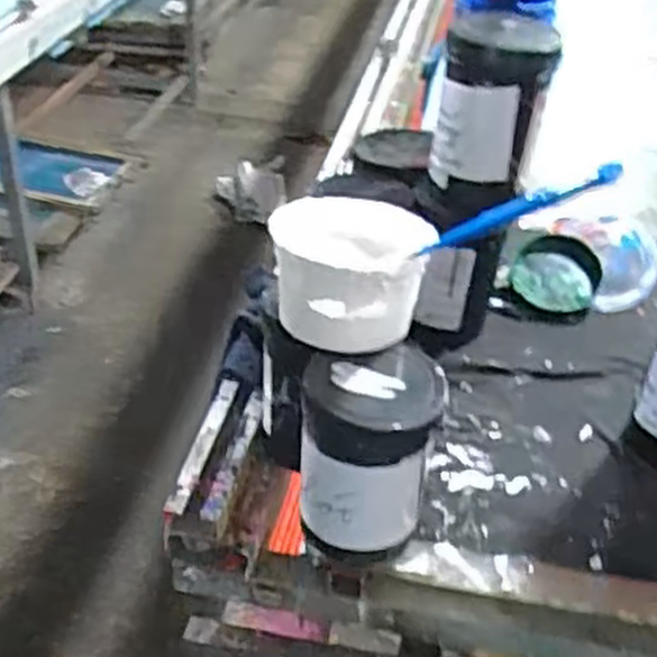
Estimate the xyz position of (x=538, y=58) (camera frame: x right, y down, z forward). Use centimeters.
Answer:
(18.9, -23.6, 85.9)

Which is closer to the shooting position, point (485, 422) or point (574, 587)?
point (574, 587)

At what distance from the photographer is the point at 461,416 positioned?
3.036 feet

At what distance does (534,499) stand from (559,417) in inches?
5.10

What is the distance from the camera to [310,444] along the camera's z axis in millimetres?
692

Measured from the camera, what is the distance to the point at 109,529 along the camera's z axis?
1.864 m

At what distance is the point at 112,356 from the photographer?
244.9cm

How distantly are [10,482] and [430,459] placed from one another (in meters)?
1.413

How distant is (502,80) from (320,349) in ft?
1.120

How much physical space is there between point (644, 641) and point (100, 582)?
127.3cm

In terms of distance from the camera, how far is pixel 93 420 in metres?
2.209

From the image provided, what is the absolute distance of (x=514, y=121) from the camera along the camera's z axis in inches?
36.09

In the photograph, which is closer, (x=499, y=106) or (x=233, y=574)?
(x=233, y=574)

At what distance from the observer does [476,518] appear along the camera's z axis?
80.5 centimetres

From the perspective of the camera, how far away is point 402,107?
5.859ft

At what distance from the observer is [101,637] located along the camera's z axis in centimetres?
164.6

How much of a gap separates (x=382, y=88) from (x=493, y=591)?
1.278 meters

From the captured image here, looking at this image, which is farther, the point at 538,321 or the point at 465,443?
the point at 538,321

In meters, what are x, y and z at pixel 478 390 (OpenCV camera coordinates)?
(0.167, 0.072, 0.987)

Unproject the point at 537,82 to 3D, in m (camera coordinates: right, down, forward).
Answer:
(0.196, -0.224, 0.888)

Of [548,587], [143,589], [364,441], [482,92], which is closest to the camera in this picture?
[364,441]

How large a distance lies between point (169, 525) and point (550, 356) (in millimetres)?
531

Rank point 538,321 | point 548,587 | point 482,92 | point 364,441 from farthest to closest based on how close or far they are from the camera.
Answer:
point 538,321, point 482,92, point 548,587, point 364,441
